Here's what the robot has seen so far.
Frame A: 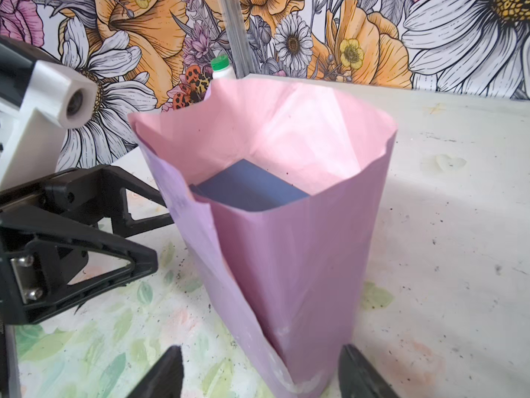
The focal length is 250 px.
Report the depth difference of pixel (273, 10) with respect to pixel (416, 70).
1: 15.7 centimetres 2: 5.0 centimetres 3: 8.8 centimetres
1
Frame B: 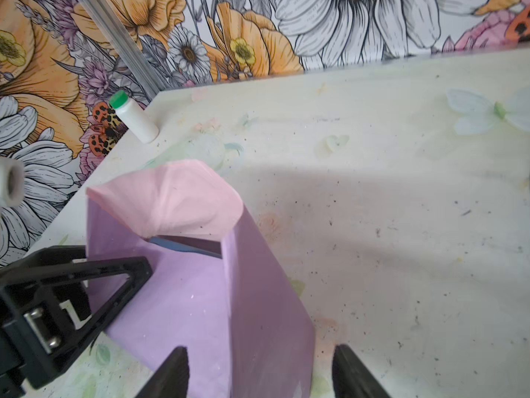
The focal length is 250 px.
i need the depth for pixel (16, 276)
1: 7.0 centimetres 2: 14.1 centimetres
2
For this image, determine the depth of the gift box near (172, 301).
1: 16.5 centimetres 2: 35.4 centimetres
1
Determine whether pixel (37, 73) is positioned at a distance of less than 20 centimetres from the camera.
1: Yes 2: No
2
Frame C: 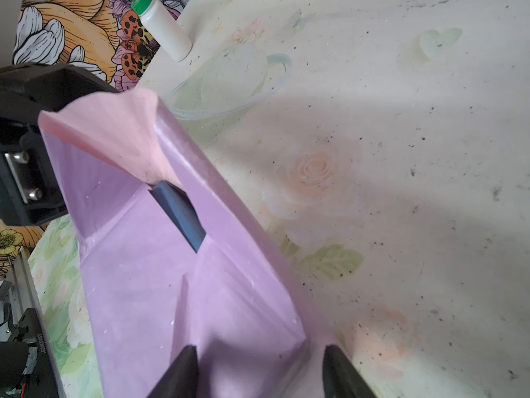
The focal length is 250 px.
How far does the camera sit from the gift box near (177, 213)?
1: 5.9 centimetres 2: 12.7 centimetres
2
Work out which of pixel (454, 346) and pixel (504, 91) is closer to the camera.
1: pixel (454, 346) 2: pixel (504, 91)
1
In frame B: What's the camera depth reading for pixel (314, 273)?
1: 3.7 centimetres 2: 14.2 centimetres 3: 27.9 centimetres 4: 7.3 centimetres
3
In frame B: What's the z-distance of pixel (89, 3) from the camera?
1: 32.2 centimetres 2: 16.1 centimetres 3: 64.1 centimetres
3
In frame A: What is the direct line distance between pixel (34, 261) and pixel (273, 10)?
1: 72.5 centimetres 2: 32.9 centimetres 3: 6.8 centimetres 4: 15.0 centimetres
1
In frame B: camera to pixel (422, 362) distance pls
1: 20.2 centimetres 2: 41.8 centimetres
1
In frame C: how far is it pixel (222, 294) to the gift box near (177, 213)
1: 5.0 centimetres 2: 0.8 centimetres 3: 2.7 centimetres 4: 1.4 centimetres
1
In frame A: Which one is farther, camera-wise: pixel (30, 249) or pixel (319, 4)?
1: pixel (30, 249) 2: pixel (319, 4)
2
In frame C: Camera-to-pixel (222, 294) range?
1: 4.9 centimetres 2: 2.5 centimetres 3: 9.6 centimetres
3
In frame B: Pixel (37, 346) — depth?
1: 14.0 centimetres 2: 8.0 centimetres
1
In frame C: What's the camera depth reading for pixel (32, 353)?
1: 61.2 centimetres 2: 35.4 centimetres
2
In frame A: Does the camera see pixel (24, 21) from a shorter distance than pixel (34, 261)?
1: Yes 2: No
2
